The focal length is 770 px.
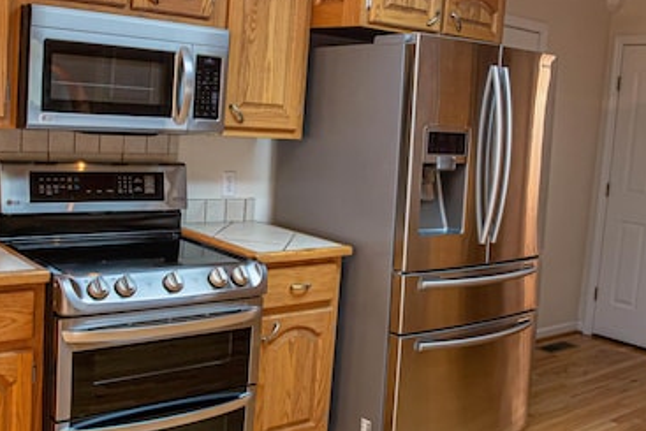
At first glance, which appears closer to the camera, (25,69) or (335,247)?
(25,69)

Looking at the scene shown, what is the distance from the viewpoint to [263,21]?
299 centimetres

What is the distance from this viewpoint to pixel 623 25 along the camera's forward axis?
5.16 metres

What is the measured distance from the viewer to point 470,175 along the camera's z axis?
3075 mm

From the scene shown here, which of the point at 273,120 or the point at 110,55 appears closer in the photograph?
the point at 110,55

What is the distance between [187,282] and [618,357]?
136 inches

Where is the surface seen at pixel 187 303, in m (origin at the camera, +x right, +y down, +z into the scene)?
(-0.44, 0.29, 2.52)

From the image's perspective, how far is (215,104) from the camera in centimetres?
283

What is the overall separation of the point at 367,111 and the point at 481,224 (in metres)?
0.65

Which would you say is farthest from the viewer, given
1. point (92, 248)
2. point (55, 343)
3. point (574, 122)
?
point (574, 122)

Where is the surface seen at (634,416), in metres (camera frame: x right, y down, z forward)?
(1.59, 1.02, 4.03)

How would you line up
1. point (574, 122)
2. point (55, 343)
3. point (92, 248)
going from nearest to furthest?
point (55, 343), point (92, 248), point (574, 122)

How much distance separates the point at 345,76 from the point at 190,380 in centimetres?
134

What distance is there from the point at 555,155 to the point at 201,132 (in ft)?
9.65

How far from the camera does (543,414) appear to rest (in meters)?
3.95

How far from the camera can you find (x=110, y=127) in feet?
8.50

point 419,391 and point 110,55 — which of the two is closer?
point 110,55

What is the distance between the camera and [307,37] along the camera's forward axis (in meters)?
3.16

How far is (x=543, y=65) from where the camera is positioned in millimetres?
3288

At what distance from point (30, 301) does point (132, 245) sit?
0.68 meters

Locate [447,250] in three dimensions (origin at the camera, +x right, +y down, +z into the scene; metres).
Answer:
(0.49, 0.14, 3.07)

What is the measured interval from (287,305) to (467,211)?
2.64 ft

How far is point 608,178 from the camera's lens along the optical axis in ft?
17.4
